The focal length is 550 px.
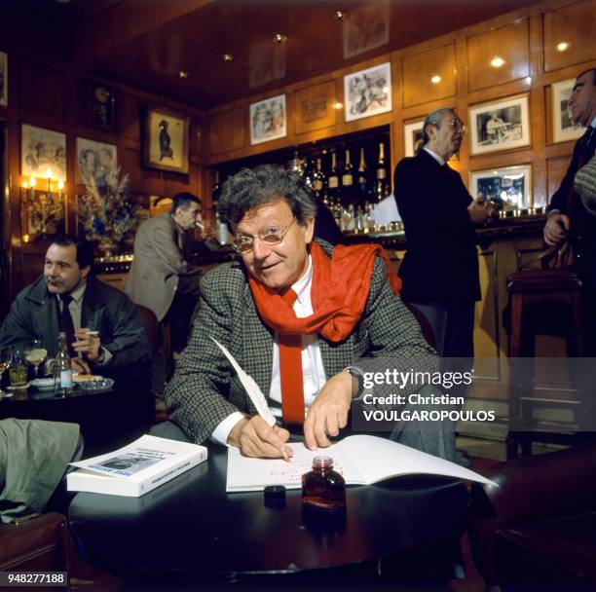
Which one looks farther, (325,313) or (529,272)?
(529,272)

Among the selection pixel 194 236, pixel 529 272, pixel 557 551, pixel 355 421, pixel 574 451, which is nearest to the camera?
pixel 557 551

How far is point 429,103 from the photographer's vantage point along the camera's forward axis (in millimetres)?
5145

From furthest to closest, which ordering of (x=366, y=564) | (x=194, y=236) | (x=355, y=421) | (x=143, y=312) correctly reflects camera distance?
(x=194, y=236), (x=143, y=312), (x=355, y=421), (x=366, y=564)

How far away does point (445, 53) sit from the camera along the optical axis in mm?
5039

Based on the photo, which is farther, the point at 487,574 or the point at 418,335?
the point at 418,335

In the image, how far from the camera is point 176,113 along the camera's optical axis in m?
6.59

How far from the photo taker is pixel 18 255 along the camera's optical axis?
528 centimetres

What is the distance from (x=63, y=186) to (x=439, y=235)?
4425mm

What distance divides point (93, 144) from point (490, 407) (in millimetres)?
4925

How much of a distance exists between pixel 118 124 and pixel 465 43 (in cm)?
375

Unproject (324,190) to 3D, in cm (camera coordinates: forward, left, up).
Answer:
(604, -30, 117)

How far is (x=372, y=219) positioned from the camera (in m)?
4.53

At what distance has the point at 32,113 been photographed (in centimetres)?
540

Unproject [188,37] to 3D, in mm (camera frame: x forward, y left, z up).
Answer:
(4938, 992, 2341)

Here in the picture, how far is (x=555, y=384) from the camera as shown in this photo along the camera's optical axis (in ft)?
8.79

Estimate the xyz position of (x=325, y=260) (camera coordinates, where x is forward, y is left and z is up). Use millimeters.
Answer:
(1613, -82, 105)

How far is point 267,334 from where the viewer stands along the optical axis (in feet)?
5.01

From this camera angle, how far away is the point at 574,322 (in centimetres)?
221

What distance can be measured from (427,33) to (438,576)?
5.10 metres

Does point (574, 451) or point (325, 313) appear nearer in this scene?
point (574, 451)

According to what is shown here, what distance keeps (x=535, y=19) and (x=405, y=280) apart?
3262mm

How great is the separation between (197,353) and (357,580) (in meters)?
0.85
